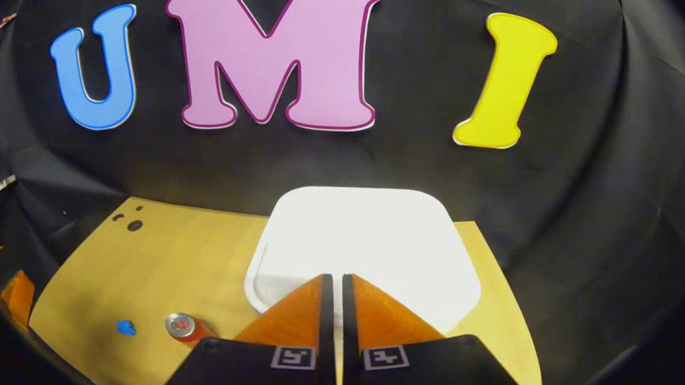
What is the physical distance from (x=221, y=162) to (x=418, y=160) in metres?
0.404

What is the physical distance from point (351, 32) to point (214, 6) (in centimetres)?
22.1

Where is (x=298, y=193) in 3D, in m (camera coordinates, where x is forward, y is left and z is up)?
(0.323, 0.054, -0.002)

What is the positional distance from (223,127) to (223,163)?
4.24 inches

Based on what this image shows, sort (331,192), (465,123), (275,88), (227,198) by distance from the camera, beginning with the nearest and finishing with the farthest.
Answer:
(331,192) → (275,88) → (465,123) → (227,198)

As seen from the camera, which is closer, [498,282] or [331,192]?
[331,192]

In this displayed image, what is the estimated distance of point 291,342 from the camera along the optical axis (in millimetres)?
83

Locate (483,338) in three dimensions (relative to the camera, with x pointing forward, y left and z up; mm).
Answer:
(378, -274, -334)

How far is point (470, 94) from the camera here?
0.380 meters

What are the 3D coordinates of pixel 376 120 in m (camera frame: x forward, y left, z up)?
(0.425, -0.059, 0.137)

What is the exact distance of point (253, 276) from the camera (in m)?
0.204

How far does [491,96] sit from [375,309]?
0.439 m

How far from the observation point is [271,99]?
0.389 m

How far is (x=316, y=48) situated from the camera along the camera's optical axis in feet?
1.073

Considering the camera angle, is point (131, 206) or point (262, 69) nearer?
point (262, 69)

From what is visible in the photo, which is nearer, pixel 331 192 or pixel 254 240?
pixel 331 192

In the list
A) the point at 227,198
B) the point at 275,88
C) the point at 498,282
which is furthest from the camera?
the point at 227,198

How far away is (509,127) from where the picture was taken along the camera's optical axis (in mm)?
423

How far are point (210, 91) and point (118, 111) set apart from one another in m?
0.256

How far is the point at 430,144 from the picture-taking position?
0.462 meters

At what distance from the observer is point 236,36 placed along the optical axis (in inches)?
11.94

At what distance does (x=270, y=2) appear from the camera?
268mm

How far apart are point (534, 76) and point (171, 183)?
86.1cm
